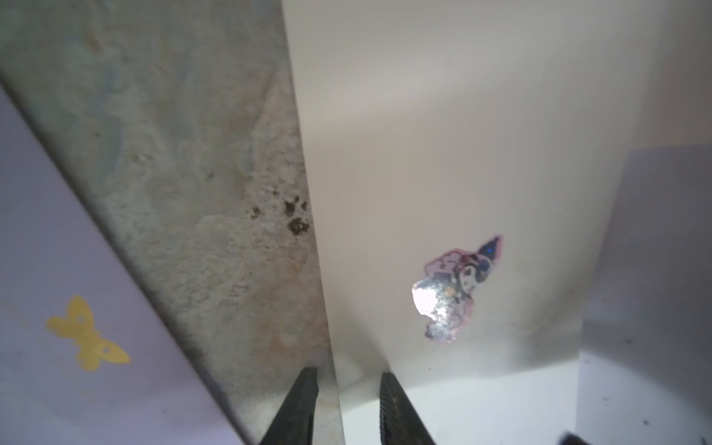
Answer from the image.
Q1. lateral offset of the shiny sticker from the gripper fingers? I need it in cm.
A1. 4.1 cm to the right

Q2. Sideways adjustment for the yellow butterfly? I need it in cm.
A2. 8.4 cm to the left

Q3. Give the along-axis distance from the fingertip plane to the shiny sticker. I need it in cm.
A3. 0.9 cm

Q4. How far does the yellow butterfly lie from the point of view of this shot? I need it in cm.
A4. 8.2 cm

Q5. Should the arm shift up or down, in the image from its camera, to be aimed at the yellow butterfly?
A5. up

